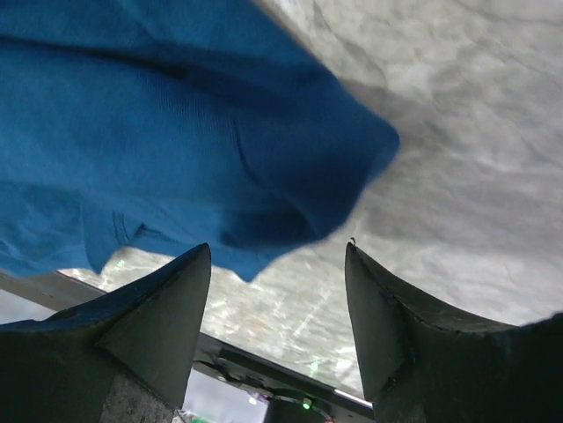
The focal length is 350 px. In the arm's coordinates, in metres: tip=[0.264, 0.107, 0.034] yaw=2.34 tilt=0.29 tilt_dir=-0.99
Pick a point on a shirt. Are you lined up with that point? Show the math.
Shirt: pixel (220, 150)
Going straight down, the gripper lands at: (281, 240)
Gap right in the image ≈ -0.021 m
Gap up in the image ≈ 0.048 m
Image right, in the arm's axes = (cos(yaw), sin(yaw)) = (cos(2.34), sin(2.34)) = (-0.696, 0.718)
Image up, in the arm's axes = (-sin(yaw), cos(yaw)) = (-0.718, -0.696)
Move = gap right × image right + gap up × image up = -0.021 × (-0.696, 0.718) + 0.048 × (-0.718, -0.696) = (-0.020, -0.048) m
Goal = tip + move = (0.264, 0.107) + (-0.020, -0.048) = (0.244, 0.059) m
Distance to move = √((-0.020)² + (-0.048)²) = 0.052 m
Lined up (within 0.02 m)? 0.052 ≥ 0.02, so no
